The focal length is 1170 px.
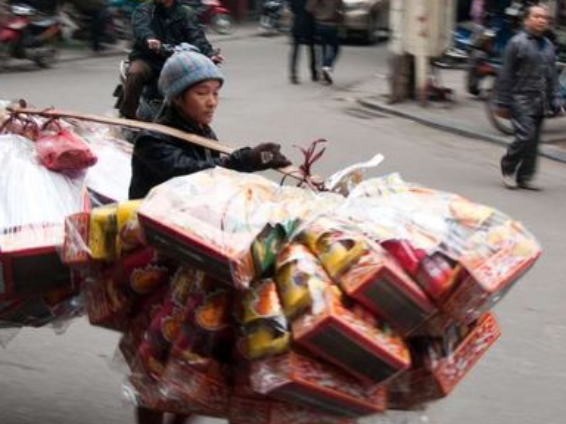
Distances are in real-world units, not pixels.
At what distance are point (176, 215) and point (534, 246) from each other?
98 cm

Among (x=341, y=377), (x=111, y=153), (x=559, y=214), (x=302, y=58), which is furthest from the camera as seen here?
(x=302, y=58)

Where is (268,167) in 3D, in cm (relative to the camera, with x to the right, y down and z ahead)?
(-4, -14, 366)

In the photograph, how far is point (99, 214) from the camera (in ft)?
11.3

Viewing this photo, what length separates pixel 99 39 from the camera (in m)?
21.8

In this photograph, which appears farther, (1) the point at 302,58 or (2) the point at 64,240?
(1) the point at 302,58

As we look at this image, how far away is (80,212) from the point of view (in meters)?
3.58

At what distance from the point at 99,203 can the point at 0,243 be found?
487 millimetres

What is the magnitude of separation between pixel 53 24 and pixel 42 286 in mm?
15757

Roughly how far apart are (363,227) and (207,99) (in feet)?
3.32

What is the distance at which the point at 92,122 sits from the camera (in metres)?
4.76

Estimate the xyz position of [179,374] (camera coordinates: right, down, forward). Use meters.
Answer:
(-0.29, 0.46, 3.27)

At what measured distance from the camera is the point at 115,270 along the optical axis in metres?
3.50

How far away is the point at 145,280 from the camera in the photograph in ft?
11.4

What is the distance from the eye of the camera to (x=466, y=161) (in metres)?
11.7

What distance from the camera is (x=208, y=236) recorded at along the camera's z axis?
3.05 meters

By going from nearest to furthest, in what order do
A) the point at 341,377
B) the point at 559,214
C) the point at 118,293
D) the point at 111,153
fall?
the point at 341,377
the point at 118,293
the point at 111,153
the point at 559,214

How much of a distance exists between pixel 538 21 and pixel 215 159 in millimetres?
6453

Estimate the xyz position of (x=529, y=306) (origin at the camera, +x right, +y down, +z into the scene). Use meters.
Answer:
(1.39, 0.53, 6.60)

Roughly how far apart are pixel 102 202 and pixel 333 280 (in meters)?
1.32

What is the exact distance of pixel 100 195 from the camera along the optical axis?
4115mm

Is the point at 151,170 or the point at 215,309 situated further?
the point at 151,170

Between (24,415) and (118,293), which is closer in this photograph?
(118,293)
